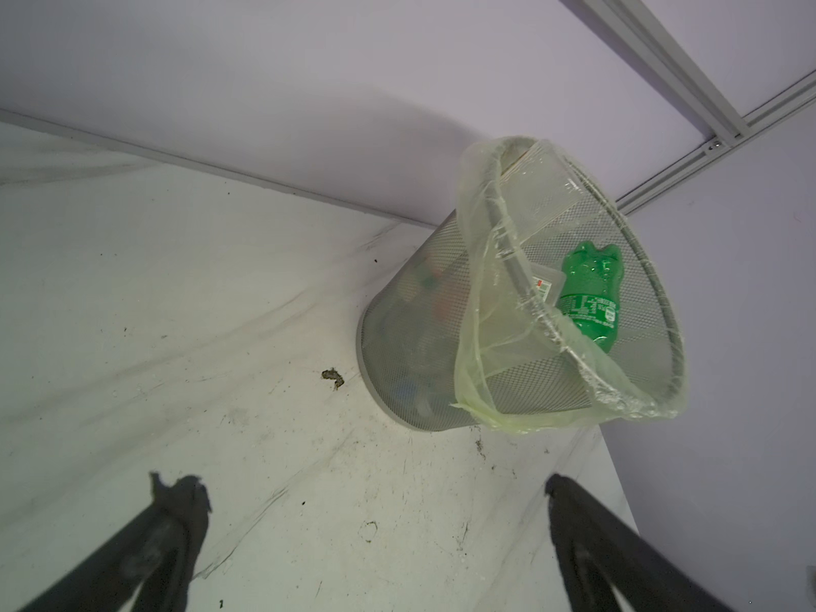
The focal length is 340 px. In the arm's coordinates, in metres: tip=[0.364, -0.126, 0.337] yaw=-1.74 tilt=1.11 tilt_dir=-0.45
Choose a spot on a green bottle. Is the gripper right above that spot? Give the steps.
Green bottle: pixel (588, 302)
Going straight down, the gripper lands at: (215, 524)
Offset right in the image ≈ 0.285 m
Offset up in the image ≈ 0.184 m
Image right, in the arm's axes = (cos(yaw), sin(yaw)) = (cos(-1.74), sin(-1.74)) = (-0.168, -0.986)
Image up, in the arm's axes = (-sin(yaw), cos(yaw)) = (0.986, -0.168)
Move = offset right × image right + offset up × image up = 0.285 × (-0.168, -0.986) + 0.184 × (0.986, -0.168) = (0.134, -0.312) m
New position = tip + move = (0.364, -0.126) + (0.134, -0.312) = (0.498, -0.438) m
Length of the move = √(0.134² + (-0.312)²) = 0.340 m
Lined up (within 0.02 m)? 0.340 ≥ 0.02, so no
